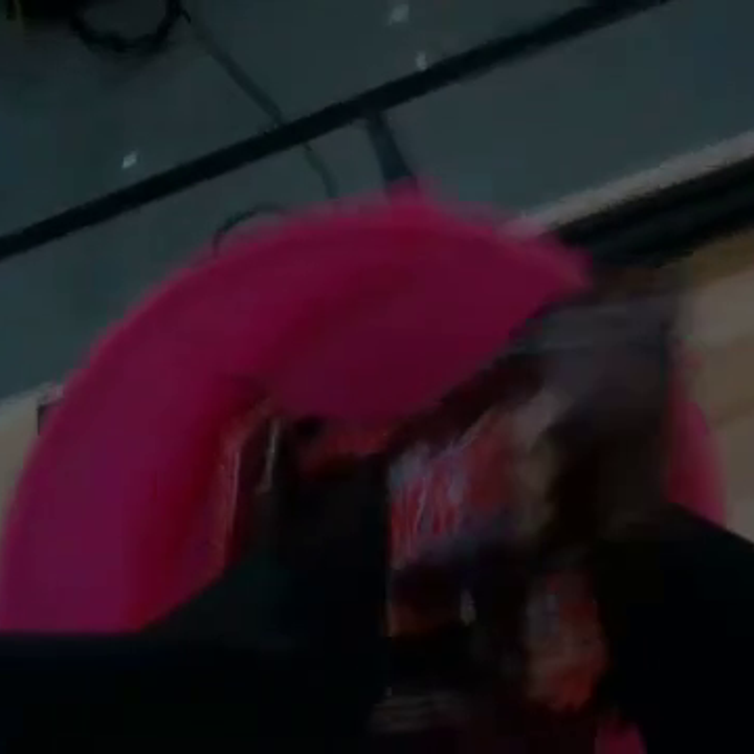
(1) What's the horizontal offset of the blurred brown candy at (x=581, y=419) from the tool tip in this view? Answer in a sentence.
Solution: For the fingers to line up with the blurred brown candy at (x=581, y=419), the hand should shift 1.1 centimetres right.
